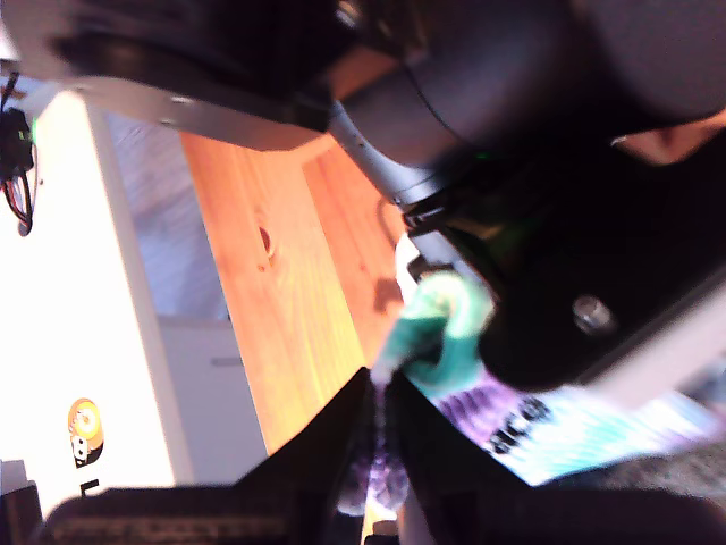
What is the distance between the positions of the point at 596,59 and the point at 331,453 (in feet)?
0.25

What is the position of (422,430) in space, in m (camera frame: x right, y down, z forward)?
(0.010, 0.029, 0.095)

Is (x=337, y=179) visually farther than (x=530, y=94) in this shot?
Yes

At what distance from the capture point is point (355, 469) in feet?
0.32

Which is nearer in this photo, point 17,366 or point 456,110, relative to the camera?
point 456,110

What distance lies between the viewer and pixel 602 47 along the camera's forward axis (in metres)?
0.08

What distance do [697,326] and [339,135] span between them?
0.348 feet

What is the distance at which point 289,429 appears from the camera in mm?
330

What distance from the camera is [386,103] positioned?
0.12 meters

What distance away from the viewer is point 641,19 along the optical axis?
0.08 m

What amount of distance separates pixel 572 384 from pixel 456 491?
4.7cm

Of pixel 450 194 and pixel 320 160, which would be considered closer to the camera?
pixel 450 194

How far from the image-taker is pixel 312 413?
0.33 metres

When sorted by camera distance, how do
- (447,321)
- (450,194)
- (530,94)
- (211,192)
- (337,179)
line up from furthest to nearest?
1. (211,192)
2. (337,179)
3. (450,194)
4. (447,321)
5. (530,94)

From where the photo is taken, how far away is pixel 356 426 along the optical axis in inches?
3.86

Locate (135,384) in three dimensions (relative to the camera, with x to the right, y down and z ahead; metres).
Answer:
(-0.168, 0.081, 0.373)

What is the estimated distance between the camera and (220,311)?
360 mm

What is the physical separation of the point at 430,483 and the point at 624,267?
0.201 feet

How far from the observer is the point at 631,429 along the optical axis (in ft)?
0.38

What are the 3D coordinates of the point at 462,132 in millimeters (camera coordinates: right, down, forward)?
(19, -29, 106)

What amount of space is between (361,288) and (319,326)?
0.04m

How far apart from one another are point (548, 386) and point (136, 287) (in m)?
0.35

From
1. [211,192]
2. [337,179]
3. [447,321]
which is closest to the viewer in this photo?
[447,321]
